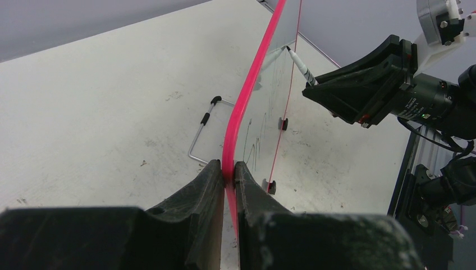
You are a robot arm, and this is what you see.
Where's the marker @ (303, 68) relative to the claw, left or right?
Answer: Right
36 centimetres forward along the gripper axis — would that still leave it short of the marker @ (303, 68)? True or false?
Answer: False
